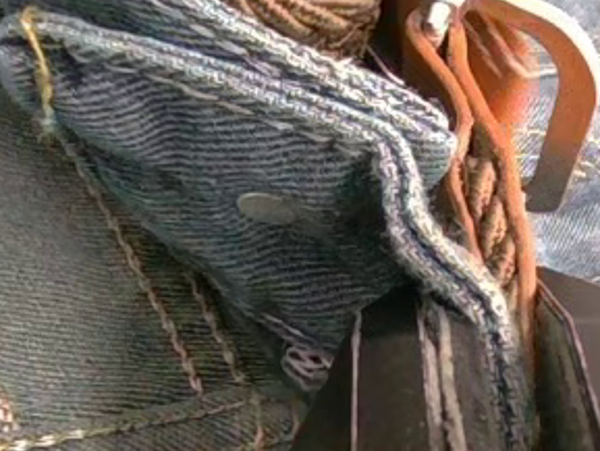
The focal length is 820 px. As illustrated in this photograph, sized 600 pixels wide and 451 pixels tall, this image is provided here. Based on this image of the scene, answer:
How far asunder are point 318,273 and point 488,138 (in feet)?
0.078

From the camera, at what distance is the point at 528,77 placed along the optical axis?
0.330ft

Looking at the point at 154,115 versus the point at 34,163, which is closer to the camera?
the point at 154,115

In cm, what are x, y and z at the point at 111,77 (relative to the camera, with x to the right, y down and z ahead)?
(-1.8, -1.4, 8.3)

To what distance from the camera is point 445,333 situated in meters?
0.073

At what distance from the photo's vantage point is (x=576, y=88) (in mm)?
97

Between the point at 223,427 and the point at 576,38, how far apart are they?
0.210ft

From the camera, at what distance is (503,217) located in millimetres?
83

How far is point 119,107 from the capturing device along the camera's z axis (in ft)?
0.278

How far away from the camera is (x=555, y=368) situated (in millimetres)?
69

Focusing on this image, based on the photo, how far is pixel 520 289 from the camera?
3.13 inches

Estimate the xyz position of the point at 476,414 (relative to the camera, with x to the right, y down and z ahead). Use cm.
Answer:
(1.5, 1.6, 6.6)

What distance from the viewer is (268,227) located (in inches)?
3.54

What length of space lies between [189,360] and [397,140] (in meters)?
0.046

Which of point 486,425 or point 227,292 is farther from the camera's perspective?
point 227,292

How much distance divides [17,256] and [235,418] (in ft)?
0.114

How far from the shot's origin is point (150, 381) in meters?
0.105

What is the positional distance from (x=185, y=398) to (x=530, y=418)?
0.051 m

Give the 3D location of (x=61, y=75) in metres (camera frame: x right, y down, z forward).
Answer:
(-0.023, -0.014, 0.084)

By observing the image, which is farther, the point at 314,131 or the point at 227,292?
the point at 227,292
